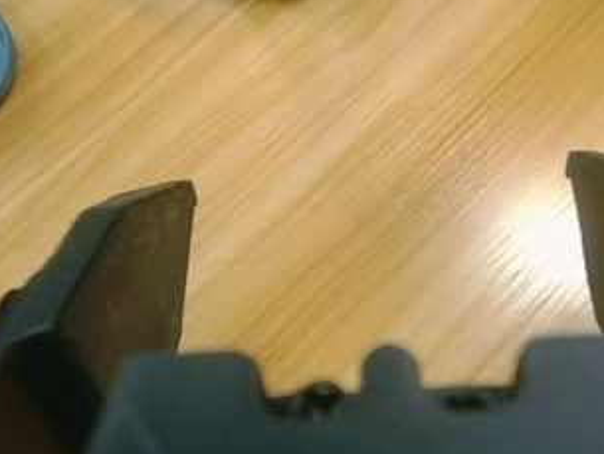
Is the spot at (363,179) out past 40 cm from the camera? No
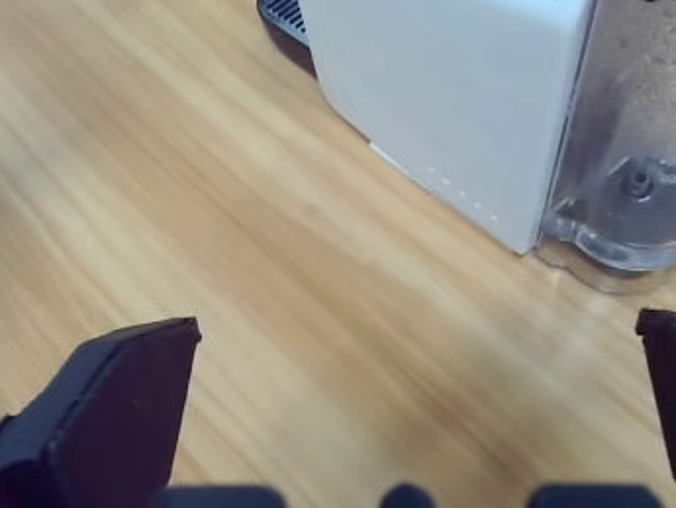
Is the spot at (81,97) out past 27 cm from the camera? Yes
